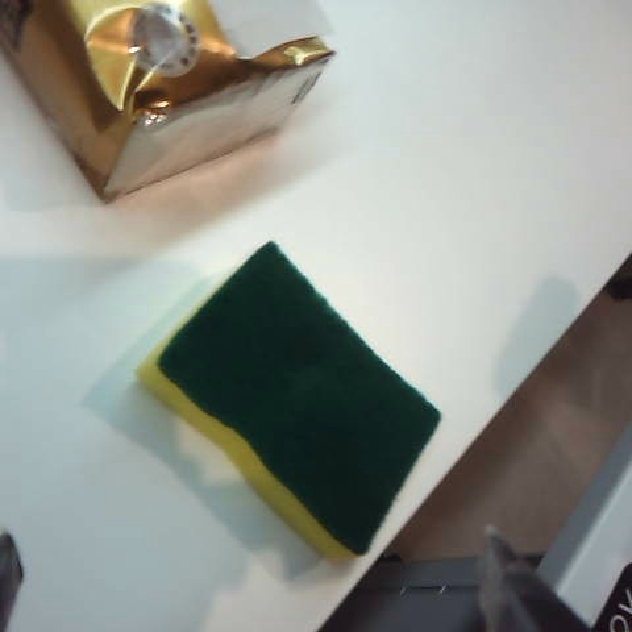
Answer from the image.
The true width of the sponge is 69 millimetres.
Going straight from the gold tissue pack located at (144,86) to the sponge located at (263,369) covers 103 millimetres.
